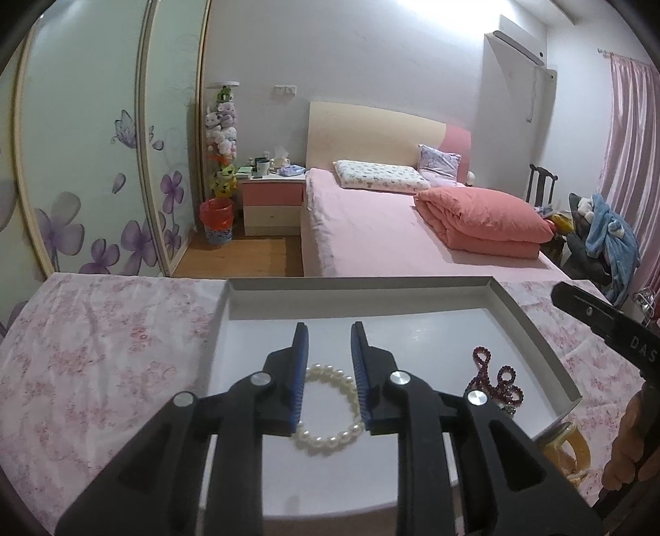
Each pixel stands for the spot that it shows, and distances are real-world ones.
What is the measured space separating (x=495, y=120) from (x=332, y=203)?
202.3cm

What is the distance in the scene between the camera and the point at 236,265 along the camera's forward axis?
61.76 inches

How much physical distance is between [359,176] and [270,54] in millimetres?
1235

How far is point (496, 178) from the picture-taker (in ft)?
7.136

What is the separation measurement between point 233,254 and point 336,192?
80.7 centimetres

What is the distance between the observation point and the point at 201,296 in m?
0.264

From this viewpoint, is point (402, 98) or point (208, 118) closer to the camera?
point (208, 118)

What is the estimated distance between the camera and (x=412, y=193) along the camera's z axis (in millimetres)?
1675

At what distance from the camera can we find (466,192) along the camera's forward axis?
115.9 cm

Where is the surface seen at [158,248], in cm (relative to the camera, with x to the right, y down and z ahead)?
(-100.5, -11.4, 125.9)

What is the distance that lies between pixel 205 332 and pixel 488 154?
276.5cm

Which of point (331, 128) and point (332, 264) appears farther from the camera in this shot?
point (331, 128)

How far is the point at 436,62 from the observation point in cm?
152.3

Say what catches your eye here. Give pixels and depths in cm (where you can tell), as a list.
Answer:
- nightstand (272, 200): 174.3 cm
- shallow white box (535, 333): 21.3 cm
- pink floral cloth (102, 350)
- bead necklace (499, 393)
- pink bed (393, 229): 119.5 cm
- white pearl bracelet (329, 406)

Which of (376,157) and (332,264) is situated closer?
(332,264)

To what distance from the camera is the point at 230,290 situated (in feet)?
0.787

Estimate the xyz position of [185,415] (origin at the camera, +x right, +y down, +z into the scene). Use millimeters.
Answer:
(-41, 42, 55)

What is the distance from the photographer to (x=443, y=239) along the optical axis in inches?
45.52
